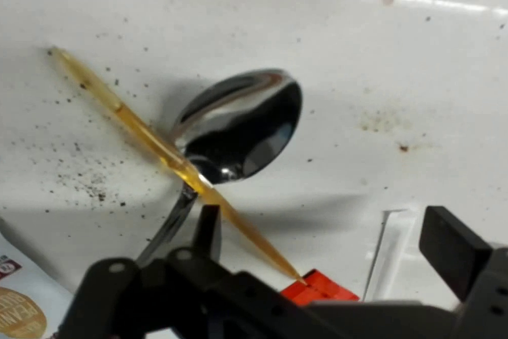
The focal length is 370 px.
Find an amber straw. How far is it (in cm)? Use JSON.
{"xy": [162, 148], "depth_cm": 15.3}
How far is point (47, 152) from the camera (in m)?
0.15
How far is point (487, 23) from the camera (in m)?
0.14
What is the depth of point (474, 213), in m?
0.20
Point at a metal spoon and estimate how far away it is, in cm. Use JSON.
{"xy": [234, 126], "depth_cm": 12.3}
